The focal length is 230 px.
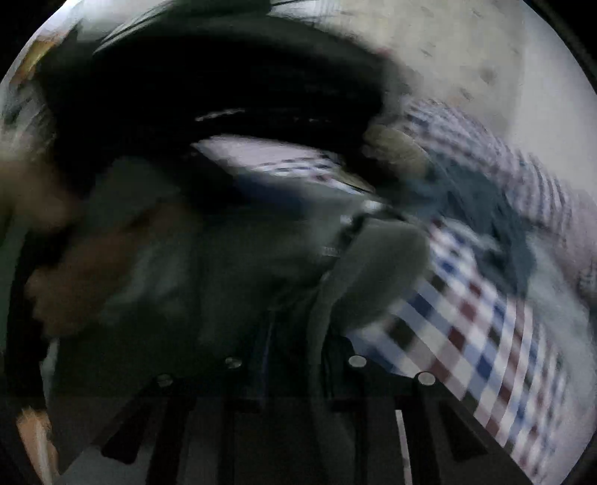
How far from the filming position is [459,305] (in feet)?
0.688

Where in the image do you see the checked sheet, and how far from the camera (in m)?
(466, 336), 0.180 m

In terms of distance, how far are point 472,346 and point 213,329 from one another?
0.241 meters

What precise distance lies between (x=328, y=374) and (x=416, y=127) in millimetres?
779

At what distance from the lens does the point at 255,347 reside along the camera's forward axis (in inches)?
3.55

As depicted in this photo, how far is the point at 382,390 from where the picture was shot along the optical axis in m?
0.066

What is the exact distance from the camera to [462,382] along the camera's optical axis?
14.5 centimetres

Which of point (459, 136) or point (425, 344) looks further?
point (459, 136)

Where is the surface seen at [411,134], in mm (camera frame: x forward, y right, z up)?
(597, 378, 405)

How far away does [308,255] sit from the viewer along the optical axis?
0.498 ft

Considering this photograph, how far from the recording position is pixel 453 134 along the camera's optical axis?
50.9 centimetres

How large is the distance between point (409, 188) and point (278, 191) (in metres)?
0.288

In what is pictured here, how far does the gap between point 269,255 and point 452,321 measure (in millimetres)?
197

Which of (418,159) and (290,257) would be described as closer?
(290,257)

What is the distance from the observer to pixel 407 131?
0.602 metres

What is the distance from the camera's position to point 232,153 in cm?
42.5

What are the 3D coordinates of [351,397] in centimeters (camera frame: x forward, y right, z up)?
(6.7, 2.0, -4.7)

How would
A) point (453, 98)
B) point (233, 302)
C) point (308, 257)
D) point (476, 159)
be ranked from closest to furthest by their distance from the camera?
point (233, 302) → point (308, 257) → point (476, 159) → point (453, 98)

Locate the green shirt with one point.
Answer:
(373,276)
